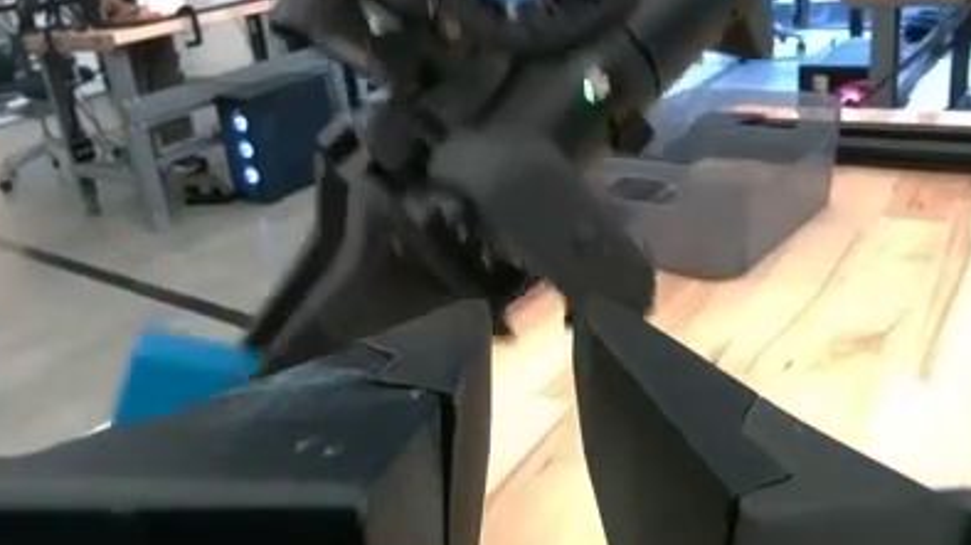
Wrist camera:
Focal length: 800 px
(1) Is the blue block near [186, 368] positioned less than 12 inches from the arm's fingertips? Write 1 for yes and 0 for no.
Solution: 1
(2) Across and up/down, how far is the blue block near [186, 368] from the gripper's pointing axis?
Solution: left 3.5 inches / down 2.9 inches
